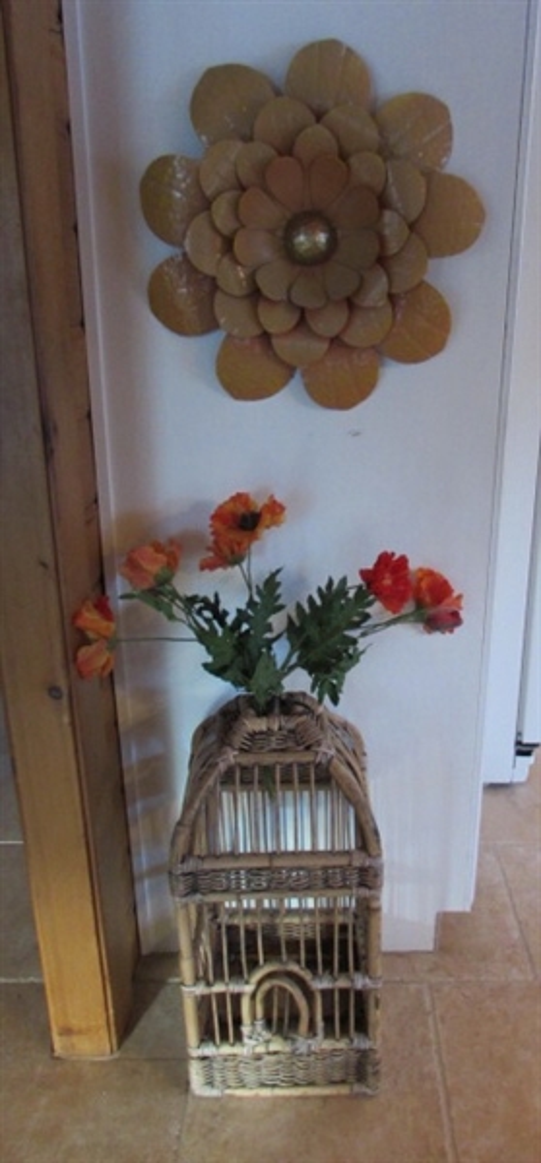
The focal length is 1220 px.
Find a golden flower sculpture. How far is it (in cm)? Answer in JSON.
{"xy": [309, 227], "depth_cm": 150.4}
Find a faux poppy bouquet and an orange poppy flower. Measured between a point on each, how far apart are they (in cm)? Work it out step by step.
Faux poppy bouquet: pixel (264, 613), depth ≈ 157.1 cm
Orange poppy flower: pixel (239, 528), depth ≈ 153.8 cm
Gap across the image ≈ 11.3 cm
Depth gap = 157.1 - 153.8 = 3.3 cm
Total distance = √(gap across the image² + depth gap²) = √(11.3² + 3.3²) = 11.8 cm
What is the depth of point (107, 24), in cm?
150.1
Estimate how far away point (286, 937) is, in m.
1.766
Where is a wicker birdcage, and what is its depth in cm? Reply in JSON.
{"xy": [280, 904], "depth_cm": 160.7}
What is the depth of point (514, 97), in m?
1.507
